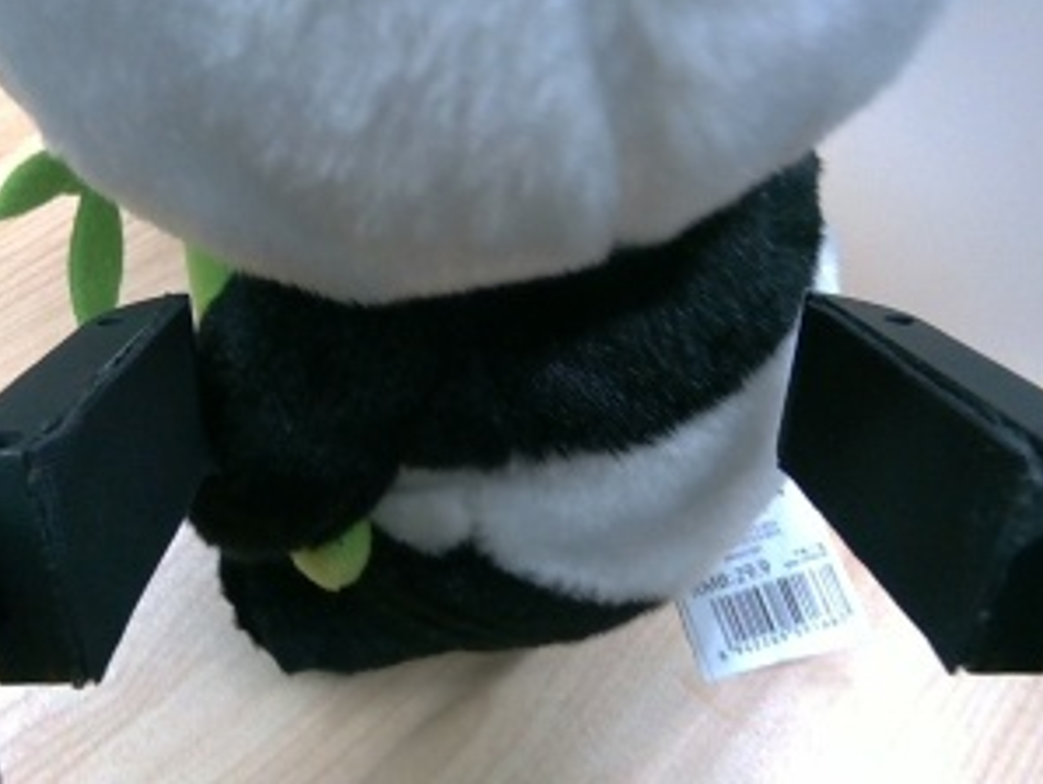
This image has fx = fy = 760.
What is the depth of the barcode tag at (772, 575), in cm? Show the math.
Physical span ≈ 3.8 cm
Opposite edges: (680, 615), (832, 551)
Span in the image = √((832 − 680)² + (615 − 551)²) = 165 px
Distance = focal length × physical span ÷ span in the image = 760 × 3.8 ÷ 165 = 17.5 cm
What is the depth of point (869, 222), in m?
0.181
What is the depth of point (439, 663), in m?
0.172
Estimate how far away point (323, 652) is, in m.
0.150
